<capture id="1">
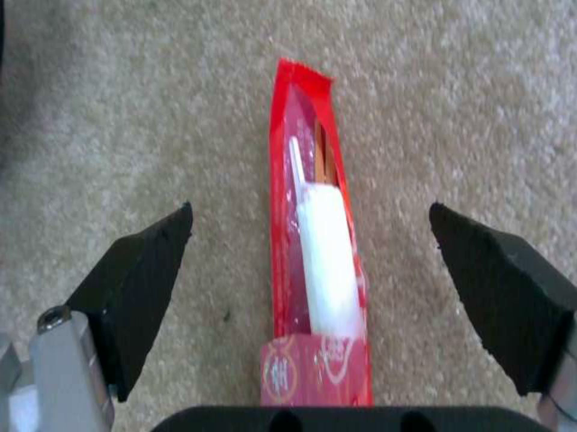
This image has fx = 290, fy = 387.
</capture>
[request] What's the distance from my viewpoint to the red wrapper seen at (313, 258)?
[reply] Looks like 5.3 inches.
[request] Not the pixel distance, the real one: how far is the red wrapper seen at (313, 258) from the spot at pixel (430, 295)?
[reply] Around 2.6 inches.
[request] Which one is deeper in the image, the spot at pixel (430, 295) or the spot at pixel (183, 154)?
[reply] That's the spot at pixel (183, 154).
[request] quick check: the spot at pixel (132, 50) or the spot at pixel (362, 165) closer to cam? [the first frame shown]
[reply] That's the spot at pixel (362, 165).
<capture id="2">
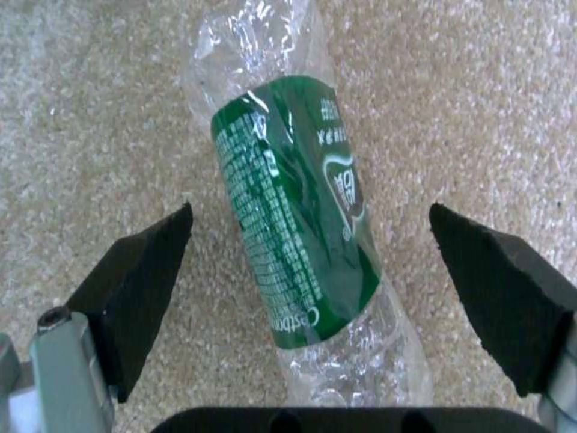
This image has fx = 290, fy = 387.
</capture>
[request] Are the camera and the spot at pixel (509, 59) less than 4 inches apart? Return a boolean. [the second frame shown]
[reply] False
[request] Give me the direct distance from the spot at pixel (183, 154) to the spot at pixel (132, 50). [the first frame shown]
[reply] Roughly 3.4 inches.
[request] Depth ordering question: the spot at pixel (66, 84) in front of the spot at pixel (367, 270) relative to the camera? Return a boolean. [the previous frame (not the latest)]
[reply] False
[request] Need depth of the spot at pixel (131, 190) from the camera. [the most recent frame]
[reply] Roughly 6.2 inches from the viewpoint.
